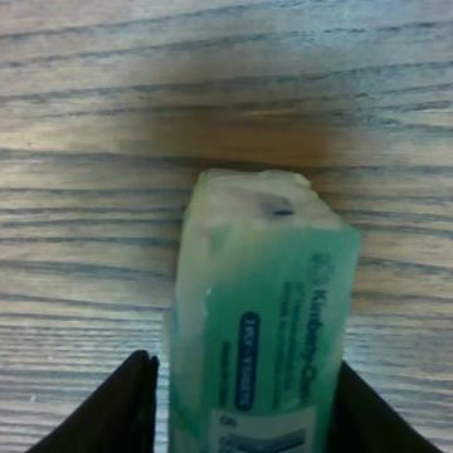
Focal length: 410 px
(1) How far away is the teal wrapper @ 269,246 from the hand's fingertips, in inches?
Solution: It's 1.8 in.
